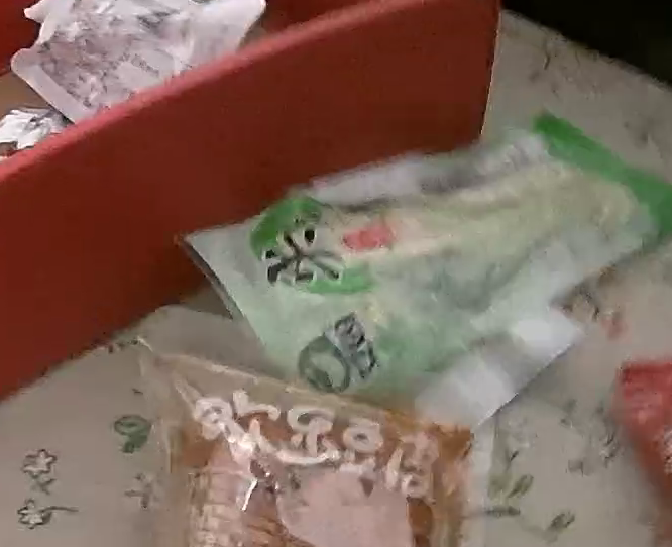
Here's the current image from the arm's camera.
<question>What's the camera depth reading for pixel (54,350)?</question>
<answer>20.2 centimeters</answer>
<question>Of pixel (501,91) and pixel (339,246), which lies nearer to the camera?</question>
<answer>Pixel (339,246)</answer>
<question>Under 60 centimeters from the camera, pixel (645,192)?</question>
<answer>Yes</answer>
